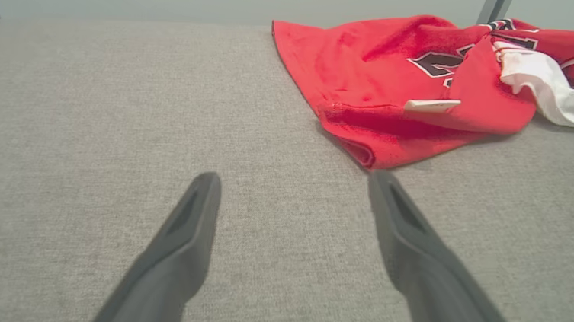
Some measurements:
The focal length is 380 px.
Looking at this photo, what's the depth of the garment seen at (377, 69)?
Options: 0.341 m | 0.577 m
0.341 m
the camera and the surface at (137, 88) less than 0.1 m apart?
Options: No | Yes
No
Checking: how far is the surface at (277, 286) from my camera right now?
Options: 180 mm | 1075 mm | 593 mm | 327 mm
180 mm
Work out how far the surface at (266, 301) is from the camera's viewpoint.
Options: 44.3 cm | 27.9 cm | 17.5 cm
17.5 cm
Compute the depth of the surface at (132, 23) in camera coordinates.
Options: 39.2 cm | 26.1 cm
39.2 cm
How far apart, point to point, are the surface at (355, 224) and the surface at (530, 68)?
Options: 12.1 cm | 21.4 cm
21.4 cm
